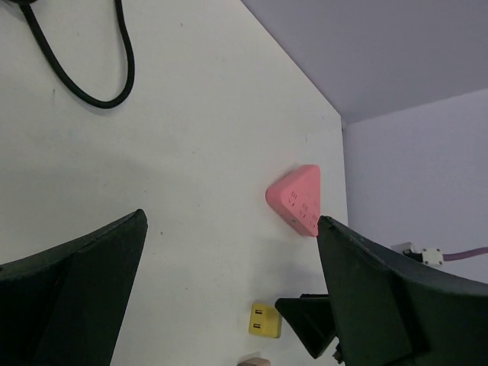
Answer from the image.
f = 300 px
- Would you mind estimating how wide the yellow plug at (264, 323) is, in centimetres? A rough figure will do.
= 4
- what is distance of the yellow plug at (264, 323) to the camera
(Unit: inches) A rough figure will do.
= 16
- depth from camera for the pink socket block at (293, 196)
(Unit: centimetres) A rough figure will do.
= 50
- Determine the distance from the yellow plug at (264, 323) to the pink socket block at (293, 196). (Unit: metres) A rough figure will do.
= 0.20
